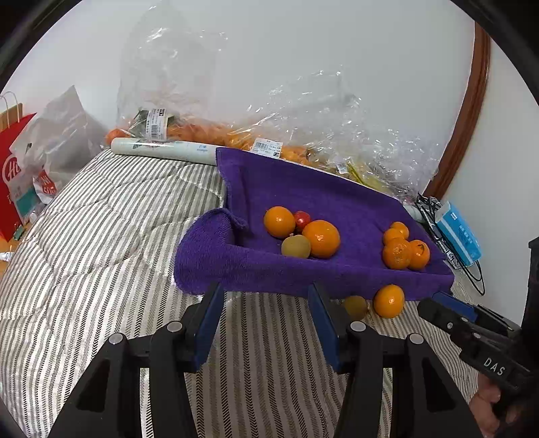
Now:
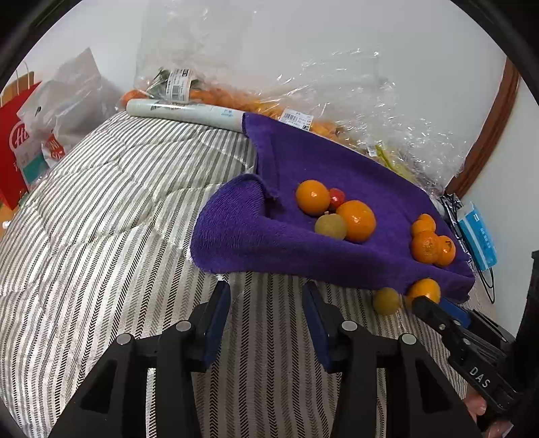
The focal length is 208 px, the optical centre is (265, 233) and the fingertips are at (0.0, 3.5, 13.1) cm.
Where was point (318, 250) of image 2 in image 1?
[281, 269]
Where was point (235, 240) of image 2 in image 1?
[209, 266]
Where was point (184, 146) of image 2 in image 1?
[165, 183]
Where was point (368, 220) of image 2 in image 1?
[331, 237]
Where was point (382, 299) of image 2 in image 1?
[349, 306]
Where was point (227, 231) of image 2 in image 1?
[201, 259]
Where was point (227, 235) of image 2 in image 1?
[201, 262]
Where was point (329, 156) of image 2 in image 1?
[299, 179]
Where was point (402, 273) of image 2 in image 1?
[368, 281]
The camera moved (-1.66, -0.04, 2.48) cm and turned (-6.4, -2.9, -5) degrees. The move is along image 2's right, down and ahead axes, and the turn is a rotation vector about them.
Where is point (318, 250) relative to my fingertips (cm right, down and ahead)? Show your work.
Same point in image 1: (281, 269)
Lens distortion: small
Without the rotation = (281, 269) rotated by (6.4, 2.9, 5) degrees = (289, 247)
Disparity in x = 289 − 318 = -29 px
Pixels from centre = 289 − 265 = 24 px
Depth = (focal length × move right − pixels from centre × move ahead) ÷ disparity = (208 × (-1.66) − 24 × 2.48) ÷ (-29) = (-345.28 − 59.52) ÷ (-29) = -404.8 ÷ (-29) = 14.0 cm
Right of the camera = (x − centre x) × depth ÷ focal length = (318 − 265) × 14.0 ÷ 208 = 3.6 cm
Down from the camera = (y − centre y) × depth ÷ focal length = (250 − 233) × 14.0 ÷ 208 = 1.1 cm
From the fingertips = (right, down, depth) − fingertips = (3.6, 1.1, 14.0) − (0.0, 3.5, 13.1) = (3.6, -2.4, 0.9) cm
Would the fingertips close on that exact spot? no
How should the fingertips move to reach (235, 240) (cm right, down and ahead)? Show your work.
Same point in image 1: (209, 266)
Lens distortion: too large to triangulate
Depth by eye ≈ 12.4 cm
Right of the camera = (x − centre x) × depth ÷ focal length = (235 − 265) × 12.4 ÷ 208 = -1.8 cm
Down from the camera = (y − centre y) × depth ÷ focal length = (240 − 233) × 12.4 ÷ 208 = 0.4 cm
From the fingertips = (right, down, depth) − fingertips = (-1.8, 0.4, 12.4) − (0.0, 3.5, 13.1) = (-1.8, -3.1, -0.7) cm
Would the fingertips close on that exact spot? no
